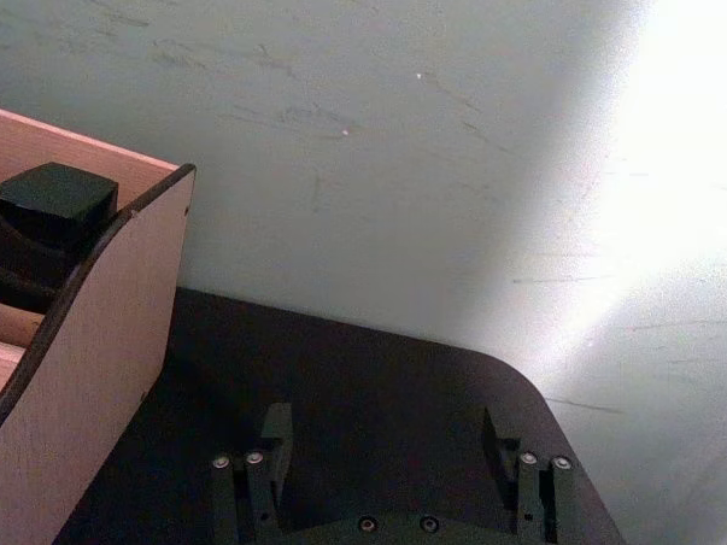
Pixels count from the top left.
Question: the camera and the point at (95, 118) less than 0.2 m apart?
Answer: No

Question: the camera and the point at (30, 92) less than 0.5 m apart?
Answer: Yes

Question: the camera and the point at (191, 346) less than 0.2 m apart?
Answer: No

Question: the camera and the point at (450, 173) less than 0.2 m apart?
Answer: No

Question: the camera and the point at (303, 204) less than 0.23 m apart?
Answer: No

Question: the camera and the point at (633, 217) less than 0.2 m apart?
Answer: No

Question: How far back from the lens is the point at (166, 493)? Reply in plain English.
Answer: About 0.233 m.

